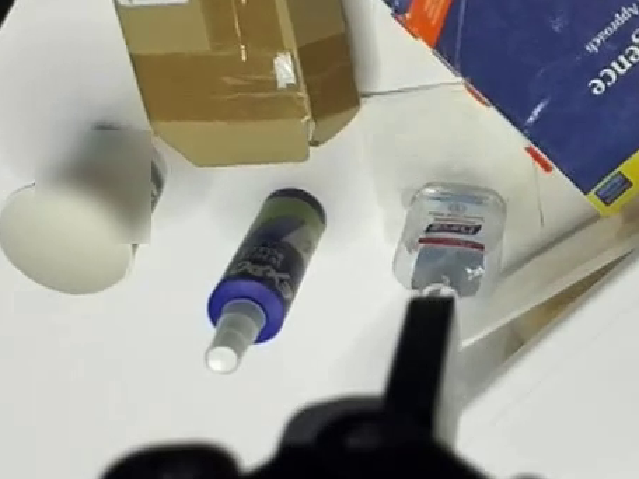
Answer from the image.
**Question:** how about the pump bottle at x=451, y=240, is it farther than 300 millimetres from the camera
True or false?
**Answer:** true

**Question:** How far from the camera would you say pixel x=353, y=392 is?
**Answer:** Pixel x=353, y=392 sits about 899 millimetres away.

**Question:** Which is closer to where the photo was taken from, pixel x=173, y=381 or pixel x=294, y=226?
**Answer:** Looks like pixel x=294, y=226.

